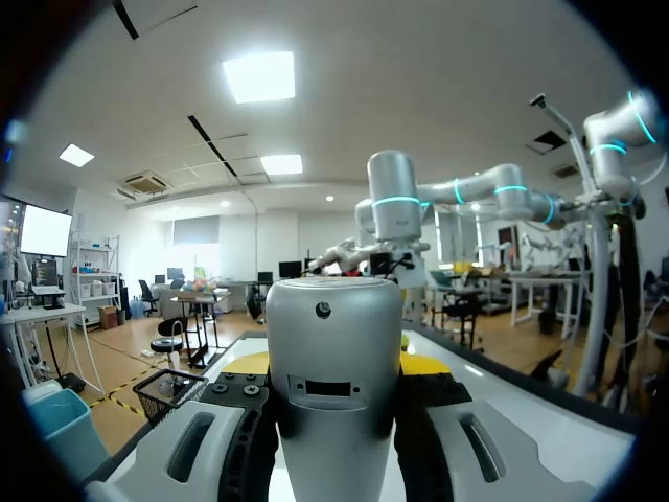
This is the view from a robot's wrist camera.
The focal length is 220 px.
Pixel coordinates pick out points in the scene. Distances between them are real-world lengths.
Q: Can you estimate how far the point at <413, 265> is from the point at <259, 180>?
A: Around 3.95 metres
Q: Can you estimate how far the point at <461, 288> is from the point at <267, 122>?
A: Around 2.82 metres
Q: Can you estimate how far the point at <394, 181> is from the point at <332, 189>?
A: Around 3.98 metres
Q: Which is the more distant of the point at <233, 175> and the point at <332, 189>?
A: The point at <332, 189>
